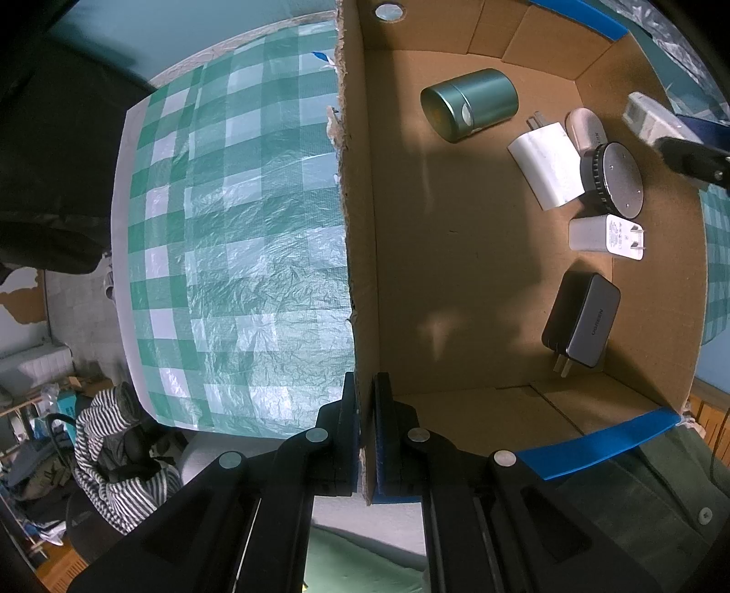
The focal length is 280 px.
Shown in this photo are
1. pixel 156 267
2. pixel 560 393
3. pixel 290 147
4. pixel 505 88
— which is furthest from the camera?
pixel 156 267

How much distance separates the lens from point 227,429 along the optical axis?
0.223 m

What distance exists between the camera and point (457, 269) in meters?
0.188

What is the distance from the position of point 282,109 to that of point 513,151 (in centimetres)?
18.4

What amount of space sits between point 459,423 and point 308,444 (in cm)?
11.4

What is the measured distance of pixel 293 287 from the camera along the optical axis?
0.659 ft

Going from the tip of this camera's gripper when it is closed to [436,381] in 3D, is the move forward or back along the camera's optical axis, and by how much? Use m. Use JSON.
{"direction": "forward", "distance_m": 0.069}

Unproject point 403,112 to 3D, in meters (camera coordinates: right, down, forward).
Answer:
(0.030, -0.147, 0.174)

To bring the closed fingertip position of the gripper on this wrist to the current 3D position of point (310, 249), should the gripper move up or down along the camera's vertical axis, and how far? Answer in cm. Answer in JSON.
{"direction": "up", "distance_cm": 7.6}

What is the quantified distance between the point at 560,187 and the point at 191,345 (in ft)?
1.054

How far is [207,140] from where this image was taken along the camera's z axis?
188 millimetres

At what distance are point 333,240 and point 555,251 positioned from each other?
0.564ft

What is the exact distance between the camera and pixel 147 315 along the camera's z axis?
0.216 metres

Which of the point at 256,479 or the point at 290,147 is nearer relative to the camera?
the point at 256,479

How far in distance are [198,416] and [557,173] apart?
369 millimetres

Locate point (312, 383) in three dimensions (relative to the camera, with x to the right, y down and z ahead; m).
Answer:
(-0.040, 0.059, 0.210)

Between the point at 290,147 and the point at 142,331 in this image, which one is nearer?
the point at 290,147

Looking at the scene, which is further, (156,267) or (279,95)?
(156,267)

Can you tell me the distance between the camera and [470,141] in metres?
0.173

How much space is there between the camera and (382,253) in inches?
7.45

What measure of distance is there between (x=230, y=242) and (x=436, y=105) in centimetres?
18.2

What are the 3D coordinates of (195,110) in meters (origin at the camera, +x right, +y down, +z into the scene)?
(-0.162, -0.190, 0.184)

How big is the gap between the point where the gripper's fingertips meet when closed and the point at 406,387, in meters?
0.082

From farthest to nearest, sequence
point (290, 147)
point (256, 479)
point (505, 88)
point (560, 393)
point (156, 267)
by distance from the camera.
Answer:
point (156, 267) → point (290, 147) → point (560, 393) → point (505, 88) → point (256, 479)

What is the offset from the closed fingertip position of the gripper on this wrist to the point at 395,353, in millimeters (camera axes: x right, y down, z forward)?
(23, -2, 67)

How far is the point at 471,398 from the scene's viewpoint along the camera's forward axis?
0.601 feet

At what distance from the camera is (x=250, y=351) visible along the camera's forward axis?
0.211 m
